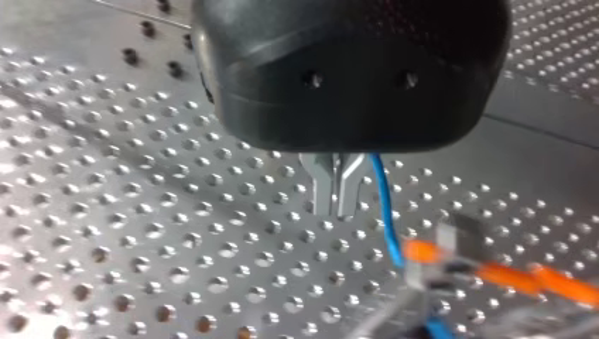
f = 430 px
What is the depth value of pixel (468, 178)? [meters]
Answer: 0.291
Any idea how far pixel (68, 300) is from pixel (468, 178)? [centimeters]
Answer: 24.5
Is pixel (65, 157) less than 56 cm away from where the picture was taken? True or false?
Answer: True.
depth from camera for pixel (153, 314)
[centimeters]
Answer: 20.7
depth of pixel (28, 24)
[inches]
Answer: 11.4
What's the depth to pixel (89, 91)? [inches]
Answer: 10.6
